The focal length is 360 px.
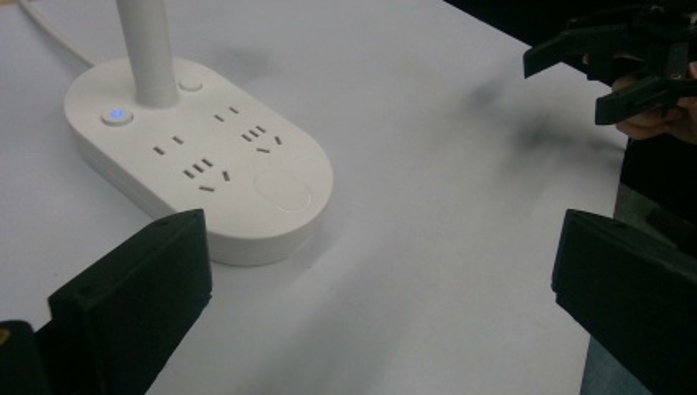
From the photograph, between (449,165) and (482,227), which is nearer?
(482,227)

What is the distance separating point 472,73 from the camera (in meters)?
0.42

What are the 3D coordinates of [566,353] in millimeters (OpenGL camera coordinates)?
(134, -96, -218)

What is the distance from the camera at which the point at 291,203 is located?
0.653ft

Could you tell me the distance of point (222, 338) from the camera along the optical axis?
0.579ft

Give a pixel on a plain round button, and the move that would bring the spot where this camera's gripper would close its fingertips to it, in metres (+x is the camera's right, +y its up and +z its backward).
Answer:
(193, 84), offset (-0.113, 0.083, -0.124)

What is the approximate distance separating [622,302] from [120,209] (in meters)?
0.23

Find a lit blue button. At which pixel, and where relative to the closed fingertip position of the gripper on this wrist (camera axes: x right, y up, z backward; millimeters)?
[115, 116], offset (-144, 55, -90)

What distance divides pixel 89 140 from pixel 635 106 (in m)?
0.34

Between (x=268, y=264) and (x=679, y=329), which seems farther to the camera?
(x=268, y=264)

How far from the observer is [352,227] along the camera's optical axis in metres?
0.24

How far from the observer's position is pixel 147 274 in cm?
6.4

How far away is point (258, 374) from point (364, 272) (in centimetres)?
8.2

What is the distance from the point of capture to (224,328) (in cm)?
18.0

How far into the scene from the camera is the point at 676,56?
250 mm

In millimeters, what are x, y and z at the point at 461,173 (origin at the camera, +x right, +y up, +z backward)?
(95, 20, -302)

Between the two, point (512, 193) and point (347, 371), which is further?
point (512, 193)

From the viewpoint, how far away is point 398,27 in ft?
1.47

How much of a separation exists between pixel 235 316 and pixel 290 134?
0.12 meters
